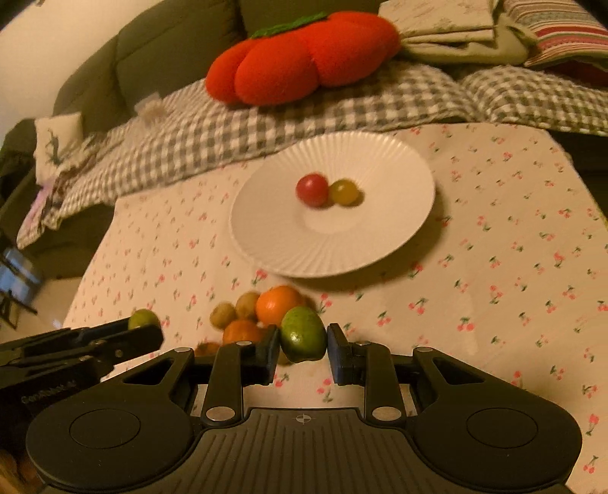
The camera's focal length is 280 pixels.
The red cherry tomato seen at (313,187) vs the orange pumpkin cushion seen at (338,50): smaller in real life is the red cherry tomato.
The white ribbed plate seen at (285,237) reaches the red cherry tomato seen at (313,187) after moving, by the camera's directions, 2.9 cm right, 5.5 cm up and 1.0 cm forward.
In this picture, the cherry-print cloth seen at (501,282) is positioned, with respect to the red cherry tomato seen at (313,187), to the right.
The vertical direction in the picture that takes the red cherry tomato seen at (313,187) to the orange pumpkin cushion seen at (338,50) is up.
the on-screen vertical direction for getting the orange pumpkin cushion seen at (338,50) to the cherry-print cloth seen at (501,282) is down
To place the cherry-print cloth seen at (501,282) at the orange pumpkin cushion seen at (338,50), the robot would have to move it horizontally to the left in the image.
